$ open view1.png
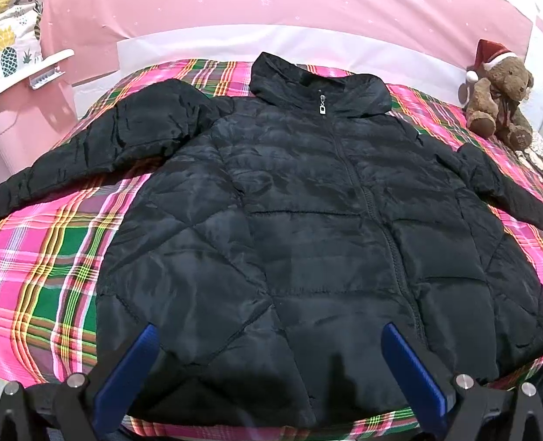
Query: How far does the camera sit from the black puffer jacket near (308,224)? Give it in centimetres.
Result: 24.6 cm
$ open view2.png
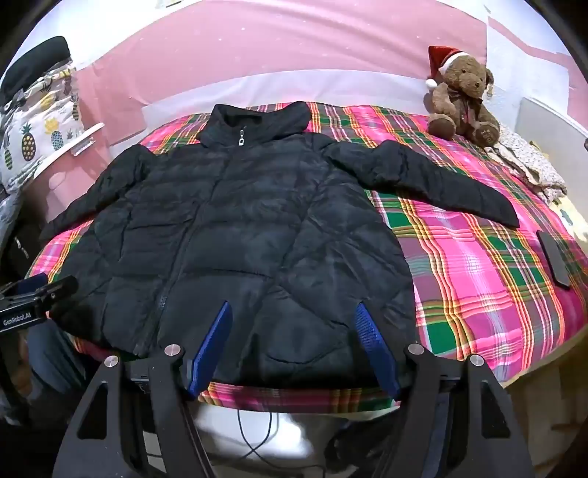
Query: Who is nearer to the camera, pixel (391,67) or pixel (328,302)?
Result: pixel (328,302)
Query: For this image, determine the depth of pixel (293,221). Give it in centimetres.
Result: 27.4 cm
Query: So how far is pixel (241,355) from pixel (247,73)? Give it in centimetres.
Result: 101.8 cm
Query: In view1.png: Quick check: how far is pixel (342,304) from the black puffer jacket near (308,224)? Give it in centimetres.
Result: 8.3 cm
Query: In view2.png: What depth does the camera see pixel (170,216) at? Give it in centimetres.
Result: 29.6 cm
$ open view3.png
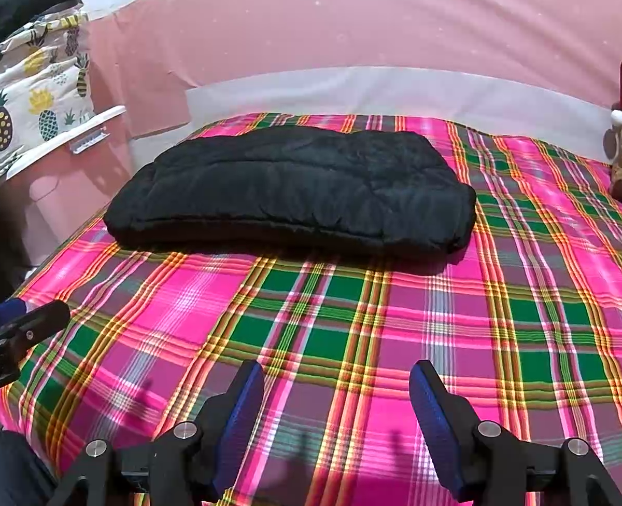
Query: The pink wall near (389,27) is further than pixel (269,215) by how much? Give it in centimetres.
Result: 34.8 cm
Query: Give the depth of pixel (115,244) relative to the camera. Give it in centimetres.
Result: 44.9 cm
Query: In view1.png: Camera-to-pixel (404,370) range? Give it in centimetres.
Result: 8.0 cm
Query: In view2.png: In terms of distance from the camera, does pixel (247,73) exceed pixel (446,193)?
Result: yes
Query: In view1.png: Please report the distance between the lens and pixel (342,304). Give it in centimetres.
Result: 19.0 cm
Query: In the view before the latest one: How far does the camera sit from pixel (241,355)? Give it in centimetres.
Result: 16.4 cm
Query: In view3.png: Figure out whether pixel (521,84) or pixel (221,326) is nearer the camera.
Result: pixel (221,326)
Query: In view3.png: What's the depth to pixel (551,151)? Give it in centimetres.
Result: 66.0 cm
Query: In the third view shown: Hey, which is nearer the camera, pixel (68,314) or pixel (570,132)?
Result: pixel (68,314)
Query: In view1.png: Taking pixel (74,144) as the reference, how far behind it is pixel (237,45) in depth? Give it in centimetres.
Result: 47.3 cm
